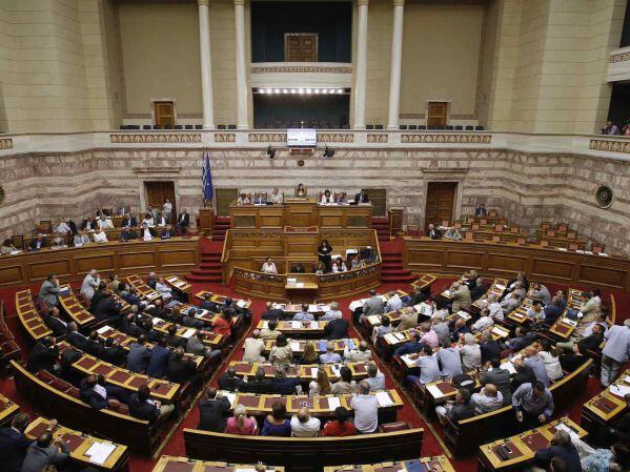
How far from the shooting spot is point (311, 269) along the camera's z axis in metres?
14.8

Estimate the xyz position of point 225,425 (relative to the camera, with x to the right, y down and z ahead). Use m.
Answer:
(-1.39, 2.94, 6.52)

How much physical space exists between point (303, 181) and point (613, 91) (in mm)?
12677

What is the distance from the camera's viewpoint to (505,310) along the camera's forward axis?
10801 mm

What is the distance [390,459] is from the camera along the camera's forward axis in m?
6.36

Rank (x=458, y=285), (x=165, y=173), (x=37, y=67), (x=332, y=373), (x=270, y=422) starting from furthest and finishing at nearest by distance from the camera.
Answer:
1. (x=165, y=173)
2. (x=37, y=67)
3. (x=458, y=285)
4. (x=332, y=373)
5. (x=270, y=422)

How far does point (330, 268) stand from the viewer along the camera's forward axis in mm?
14443

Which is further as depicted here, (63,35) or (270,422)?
(63,35)

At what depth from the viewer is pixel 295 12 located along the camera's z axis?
20670 mm

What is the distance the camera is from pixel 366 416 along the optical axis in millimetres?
6349

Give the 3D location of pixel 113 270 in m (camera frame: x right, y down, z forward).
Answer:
(-7.04, 1.21, 14.51)

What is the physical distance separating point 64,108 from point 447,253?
15343mm

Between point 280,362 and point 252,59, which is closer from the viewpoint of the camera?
point 280,362

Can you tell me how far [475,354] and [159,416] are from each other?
5.79 m

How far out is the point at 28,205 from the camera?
51.0 ft

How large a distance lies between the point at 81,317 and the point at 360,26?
15.5 meters

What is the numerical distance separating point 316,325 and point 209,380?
2.67 m

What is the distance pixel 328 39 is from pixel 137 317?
55.0ft

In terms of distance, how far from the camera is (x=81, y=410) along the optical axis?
6677 mm

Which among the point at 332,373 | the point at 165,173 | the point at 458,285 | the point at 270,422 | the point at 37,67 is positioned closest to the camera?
the point at 270,422

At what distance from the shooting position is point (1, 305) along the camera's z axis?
1009 cm

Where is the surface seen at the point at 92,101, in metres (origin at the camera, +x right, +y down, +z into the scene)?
(-9.62, -5.80, 17.95)
